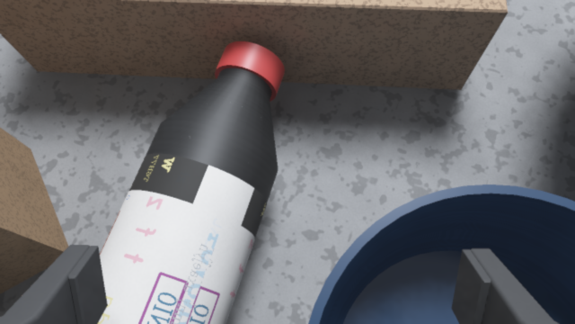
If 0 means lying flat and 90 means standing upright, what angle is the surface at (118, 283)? 14°
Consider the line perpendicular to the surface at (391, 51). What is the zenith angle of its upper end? 90°
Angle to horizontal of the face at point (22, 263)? 90°
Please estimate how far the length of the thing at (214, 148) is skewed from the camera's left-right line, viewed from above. 73°
